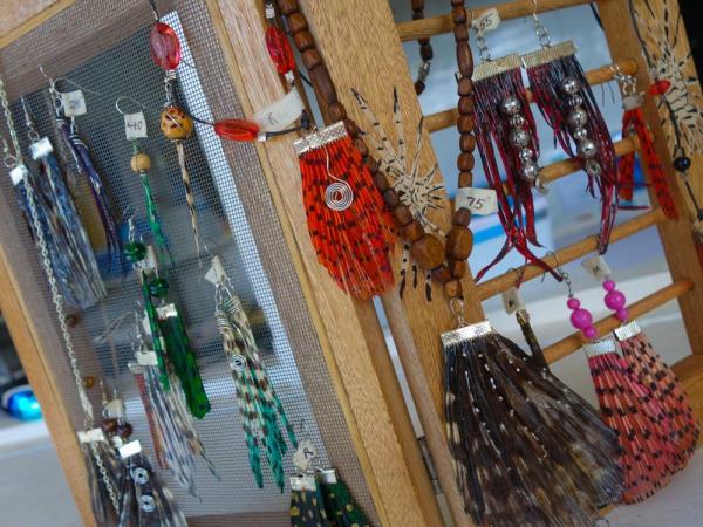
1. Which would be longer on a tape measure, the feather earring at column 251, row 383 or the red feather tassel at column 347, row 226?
feather earring
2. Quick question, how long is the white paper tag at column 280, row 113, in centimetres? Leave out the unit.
1.9
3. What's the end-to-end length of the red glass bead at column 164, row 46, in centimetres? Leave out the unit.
1.9
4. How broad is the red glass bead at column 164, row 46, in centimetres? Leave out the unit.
1.2
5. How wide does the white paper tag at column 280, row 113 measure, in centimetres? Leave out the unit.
1.1
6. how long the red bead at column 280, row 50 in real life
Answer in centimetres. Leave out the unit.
1.9
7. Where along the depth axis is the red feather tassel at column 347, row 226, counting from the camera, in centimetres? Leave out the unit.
46.8
